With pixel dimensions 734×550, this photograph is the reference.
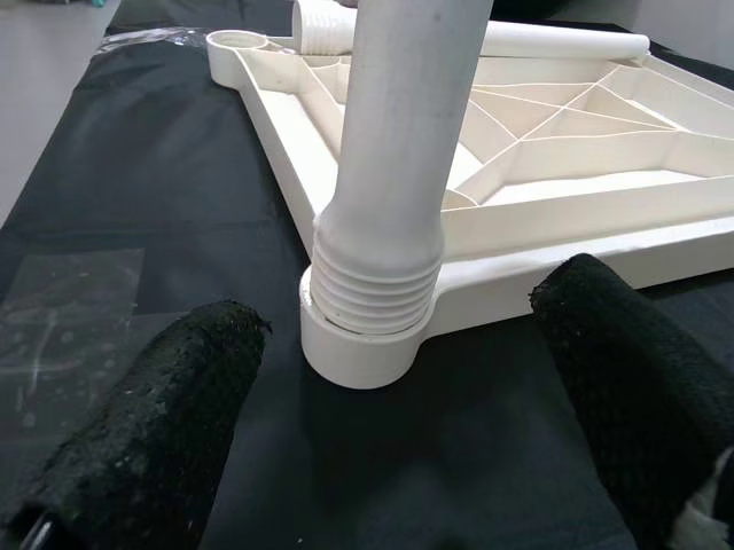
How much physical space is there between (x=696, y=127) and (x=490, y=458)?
1.474 feet

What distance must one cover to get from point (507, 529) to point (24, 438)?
0.175 m

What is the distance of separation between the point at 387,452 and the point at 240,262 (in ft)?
0.414

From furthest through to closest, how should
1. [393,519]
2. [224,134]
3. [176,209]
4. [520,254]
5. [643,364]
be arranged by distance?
[224,134] → [176,209] → [520,254] → [393,519] → [643,364]

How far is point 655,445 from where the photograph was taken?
0.063 m

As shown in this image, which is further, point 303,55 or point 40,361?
point 303,55

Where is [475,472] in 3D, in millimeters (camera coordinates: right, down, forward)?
(40, 74, 175)

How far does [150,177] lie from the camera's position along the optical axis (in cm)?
29.4

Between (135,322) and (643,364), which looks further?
(135,322)

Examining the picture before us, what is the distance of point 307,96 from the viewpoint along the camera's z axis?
36.4cm

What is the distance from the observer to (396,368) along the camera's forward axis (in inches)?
7.21

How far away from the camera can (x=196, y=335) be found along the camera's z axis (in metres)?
0.076

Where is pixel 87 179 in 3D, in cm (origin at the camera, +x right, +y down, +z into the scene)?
(-17.3, -6.0, 28.4)

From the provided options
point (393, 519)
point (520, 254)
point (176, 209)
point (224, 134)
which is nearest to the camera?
point (393, 519)

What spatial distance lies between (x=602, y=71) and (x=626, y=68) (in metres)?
0.024

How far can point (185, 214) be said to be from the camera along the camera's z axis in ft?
0.889

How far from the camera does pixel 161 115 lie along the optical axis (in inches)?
13.90

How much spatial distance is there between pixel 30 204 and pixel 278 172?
14.0 centimetres

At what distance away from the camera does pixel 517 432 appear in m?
0.189

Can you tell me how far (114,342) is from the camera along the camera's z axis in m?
0.201

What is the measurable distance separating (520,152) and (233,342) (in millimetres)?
278

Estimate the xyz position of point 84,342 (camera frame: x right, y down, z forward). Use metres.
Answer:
(-0.123, 0.028, 0.200)
